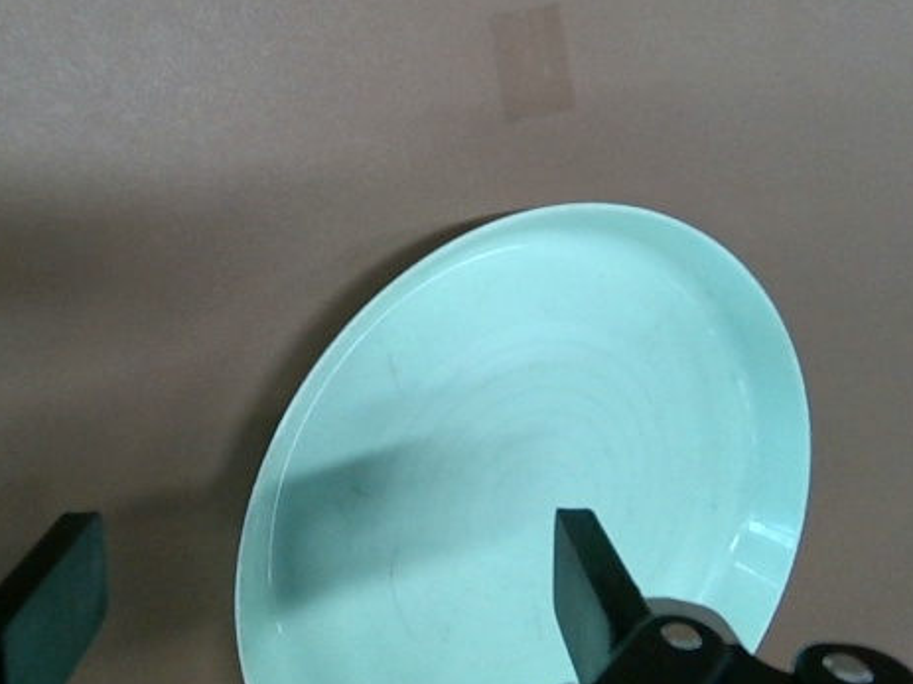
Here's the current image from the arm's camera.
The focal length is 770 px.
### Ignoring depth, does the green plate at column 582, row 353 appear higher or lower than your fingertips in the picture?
higher

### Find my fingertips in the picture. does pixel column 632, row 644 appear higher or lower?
lower

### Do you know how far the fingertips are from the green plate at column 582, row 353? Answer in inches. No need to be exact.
approx. 4in

